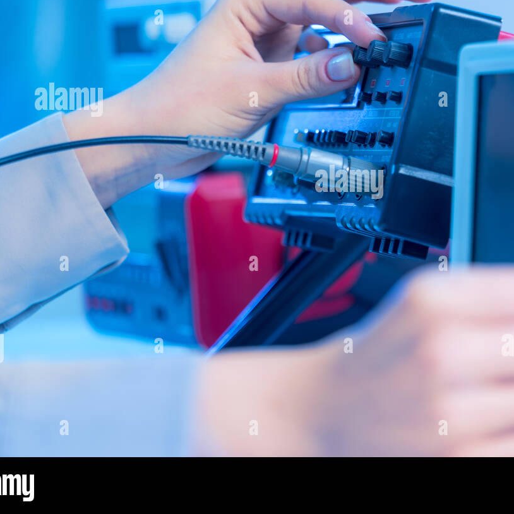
Question: Looking at this photo, what's the depth of the black electronic device seen at 381,139, in cm?
Answer: ~61.5 cm.

